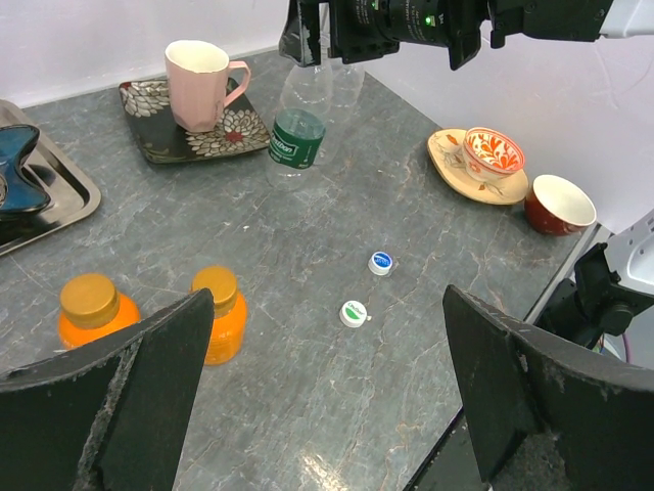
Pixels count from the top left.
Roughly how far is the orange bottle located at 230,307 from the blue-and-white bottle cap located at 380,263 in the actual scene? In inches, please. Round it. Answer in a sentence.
distance from the orange bottle located at 230,307 to the blue-and-white bottle cap located at 380,263 is roughly 10 inches
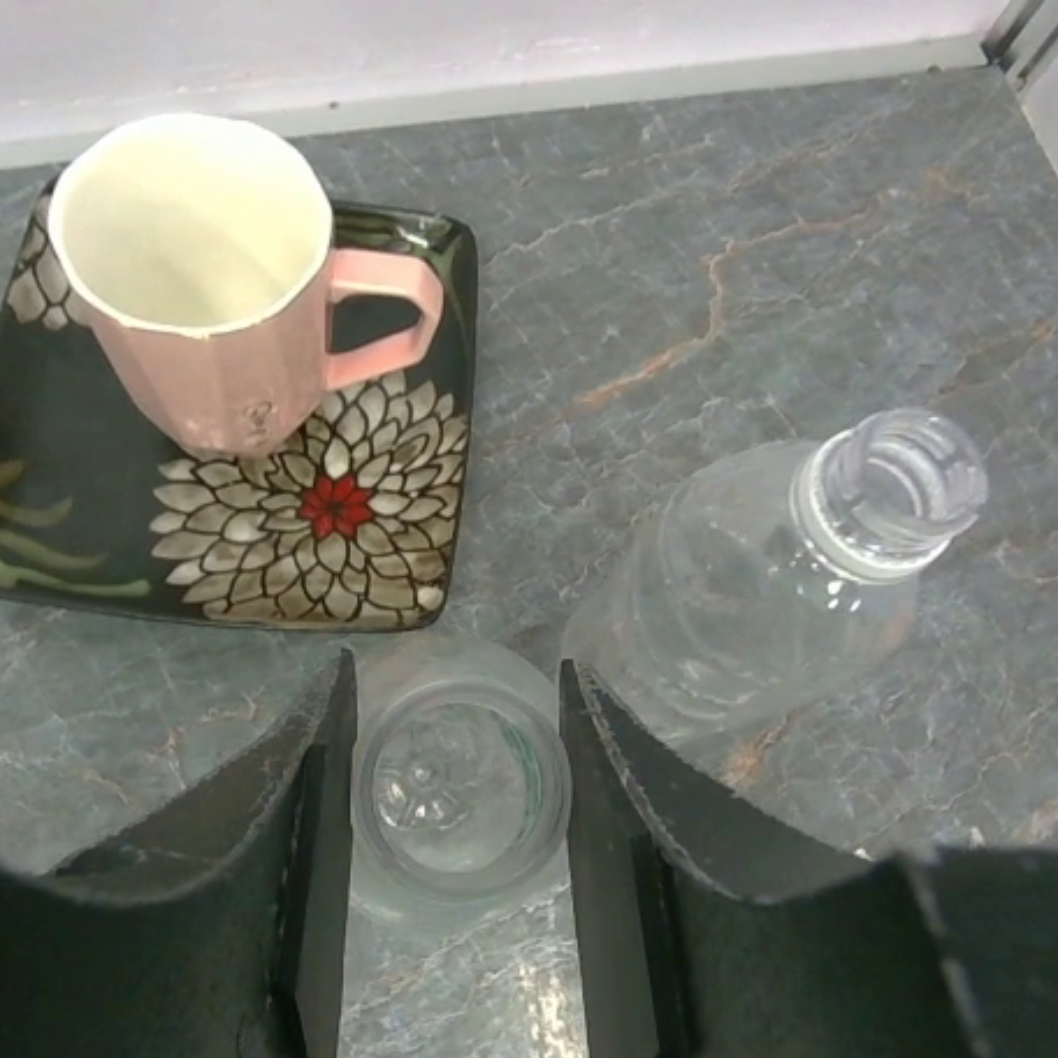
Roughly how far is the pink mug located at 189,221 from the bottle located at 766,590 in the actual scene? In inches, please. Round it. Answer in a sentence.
distance from the pink mug located at 189,221 to the bottle located at 766,590 is roughly 9 inches
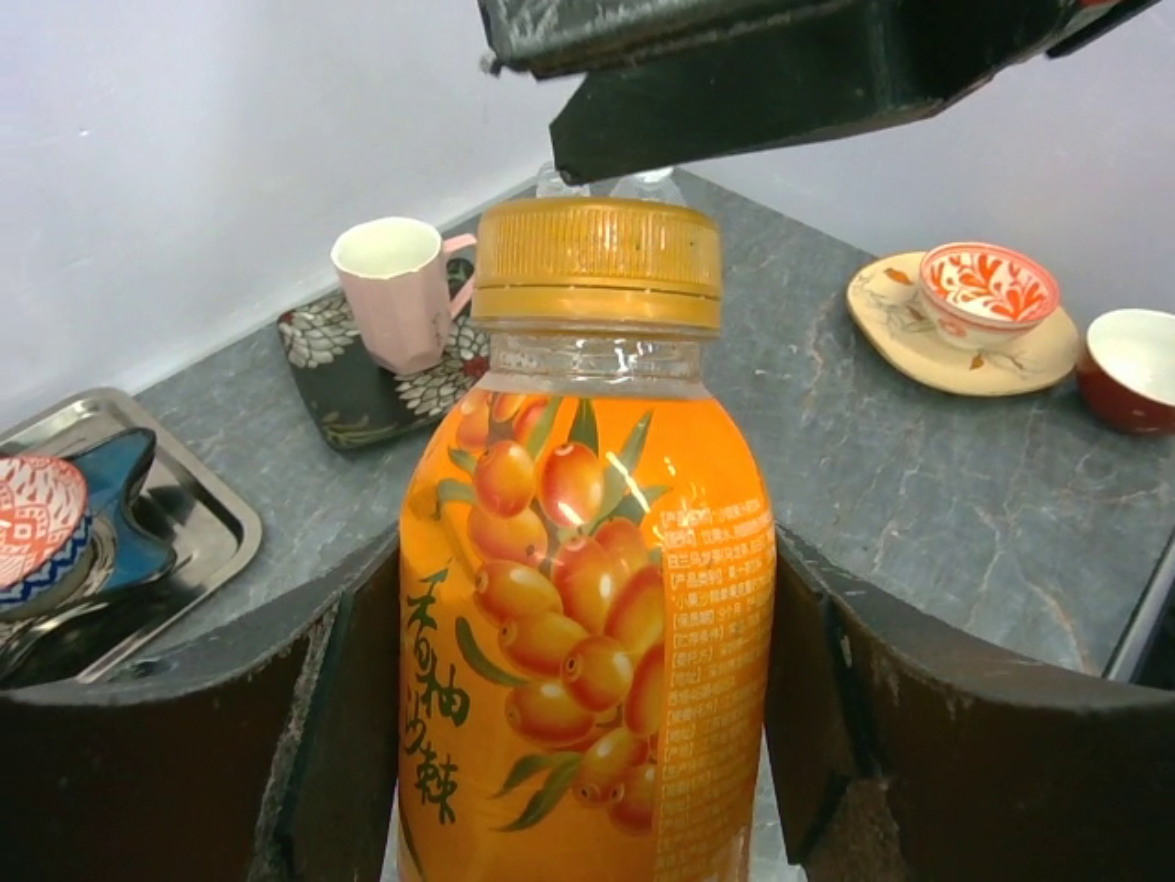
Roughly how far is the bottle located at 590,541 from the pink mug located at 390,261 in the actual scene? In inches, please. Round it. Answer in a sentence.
distance from the bottle located at 590,541 to the pink mug located at 390,261 is roughly 21 inches
